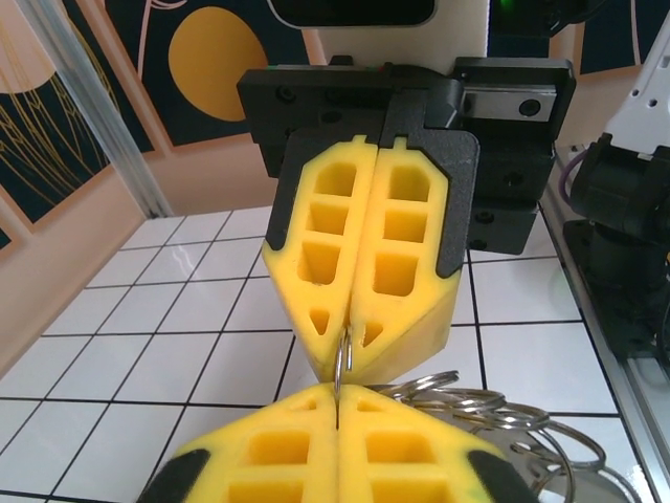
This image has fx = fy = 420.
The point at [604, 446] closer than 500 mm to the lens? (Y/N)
Y
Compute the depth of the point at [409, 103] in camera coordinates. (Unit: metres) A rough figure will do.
The camera is 0.12 m from the point at [409, 103].
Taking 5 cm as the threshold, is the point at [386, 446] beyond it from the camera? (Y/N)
Y
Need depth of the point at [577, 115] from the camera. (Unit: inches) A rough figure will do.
Roughly 25 in from the viewpoint.
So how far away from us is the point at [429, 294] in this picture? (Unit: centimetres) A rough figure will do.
10 cm, roughly.
